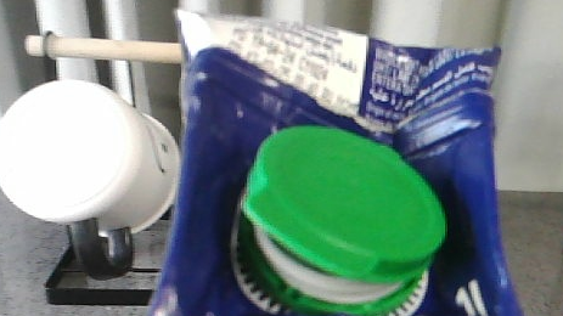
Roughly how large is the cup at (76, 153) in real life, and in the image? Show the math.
Real size: about 11.2 cm
Edge pixels: (18, 98), (150, 224)
Size in pixels = sqrt((150 - 18)^2 + (224 - 98)^2) = 182 px
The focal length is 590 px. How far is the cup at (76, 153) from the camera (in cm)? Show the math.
Depth = focal length * real size / size in pixels = 590 * 11.2 / 182 = 36.3 cm
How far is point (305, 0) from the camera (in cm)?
52.3
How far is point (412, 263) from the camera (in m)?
0.075
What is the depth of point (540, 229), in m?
0.574
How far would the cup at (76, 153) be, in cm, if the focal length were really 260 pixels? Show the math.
Depth = focal length * real size / size in pixels = 260 * 11.2 / 182 = 16.0 cm
